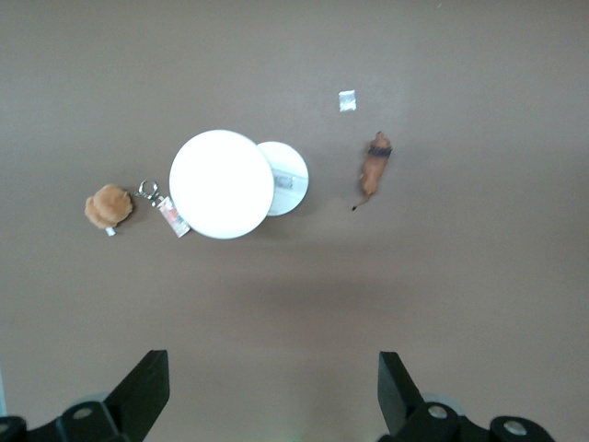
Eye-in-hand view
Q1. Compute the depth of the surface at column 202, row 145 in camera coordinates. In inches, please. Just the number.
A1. 14.8

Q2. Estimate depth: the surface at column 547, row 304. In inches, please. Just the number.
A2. 23.7

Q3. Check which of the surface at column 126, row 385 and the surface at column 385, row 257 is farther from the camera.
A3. surface at column 385, row 257

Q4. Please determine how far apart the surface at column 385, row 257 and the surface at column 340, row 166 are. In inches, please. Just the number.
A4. 6.8

